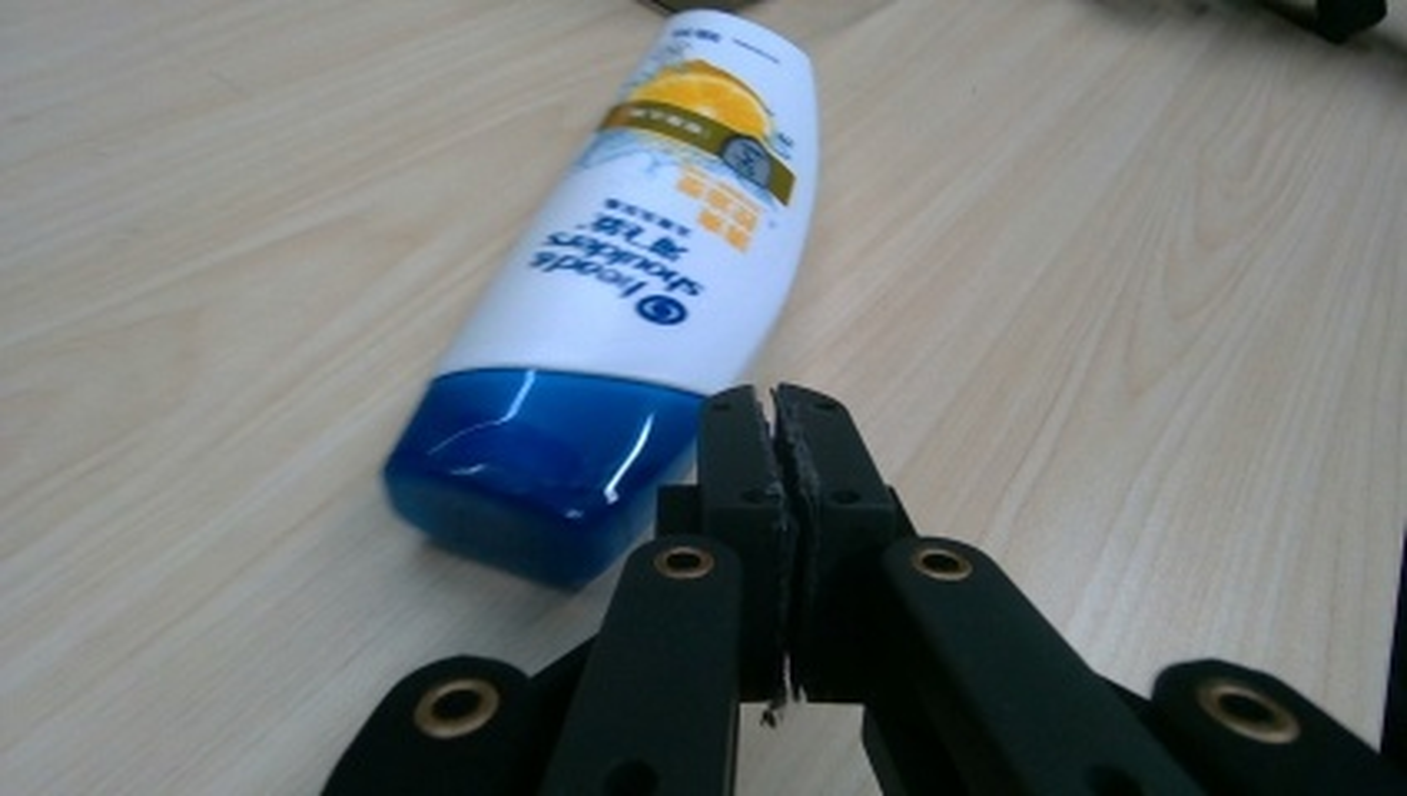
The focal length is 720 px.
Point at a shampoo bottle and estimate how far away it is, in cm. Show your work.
Location: (642, 263)
Opposite edges: (522, 238), (741, 370)
Size in pixels = sqrt((741 - 522)**2 + (370 - 238)**2) = 256 px
True size ~ 5.5 cm
Distance = focal length * true size / size in pixels = 720 * 5.5 / 256 = 15.5 cm
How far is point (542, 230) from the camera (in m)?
0.156
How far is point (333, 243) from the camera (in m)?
0.185
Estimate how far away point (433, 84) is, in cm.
23.1
